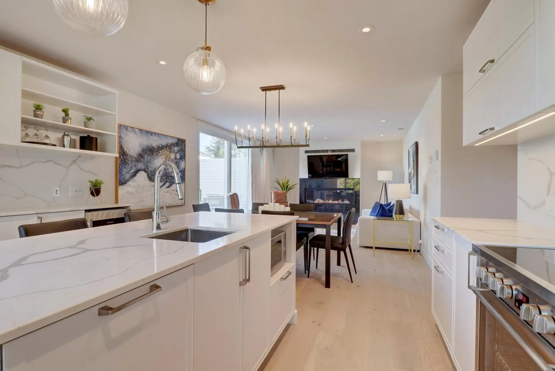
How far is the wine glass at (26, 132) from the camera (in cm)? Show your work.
Edge pixels: (25, 125), (25, 141)
Physical span ≈ 16.4 cm
Apparent span = 141 − 125 = 16 px
Focal length ≈ 280 px
Depth = focal length × physical span / apparent span = 280 × 16.4 / 16 = 287.0 cm
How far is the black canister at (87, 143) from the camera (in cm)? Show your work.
Edge pixels: (79, 143), (97, 143)
Physical span ≈ 20.7 cm
Apparent span = 97 − 79 = 18 px
Depth = focal length × physical span / apparent span = 280 × 20.7 / 18 = 322.0 cm
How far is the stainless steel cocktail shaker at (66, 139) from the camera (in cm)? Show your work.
Edge pixels: (66, 131), (66, 148)
Physical span ≈ 17.2 cm
Apparent span = 148 − 131 = 17 px
Depth = focal length × physical span / apparent span = 280 × 17.2 / 17 = 283.3 cm
